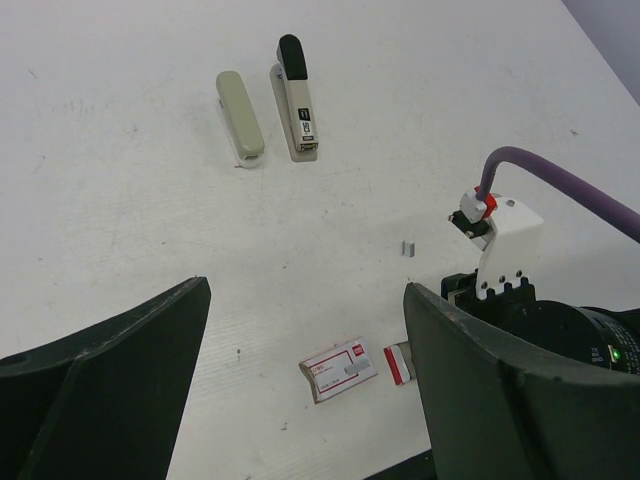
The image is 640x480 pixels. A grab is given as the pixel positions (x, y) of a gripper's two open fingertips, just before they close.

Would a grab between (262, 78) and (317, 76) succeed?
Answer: Yes

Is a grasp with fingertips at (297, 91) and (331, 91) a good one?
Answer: No

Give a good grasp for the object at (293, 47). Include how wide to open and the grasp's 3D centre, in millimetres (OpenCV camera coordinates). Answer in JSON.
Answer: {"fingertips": [[275, 98], [312, 96]], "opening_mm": 46, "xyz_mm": [-29, -179, 478]}

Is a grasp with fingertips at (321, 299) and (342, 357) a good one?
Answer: No

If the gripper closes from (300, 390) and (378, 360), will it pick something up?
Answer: Yes

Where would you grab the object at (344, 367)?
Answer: [[325, 340], [350, 401]]

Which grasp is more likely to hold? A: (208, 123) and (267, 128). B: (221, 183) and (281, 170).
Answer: A

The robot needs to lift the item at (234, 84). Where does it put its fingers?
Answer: [[205, 127], [268, 119]]

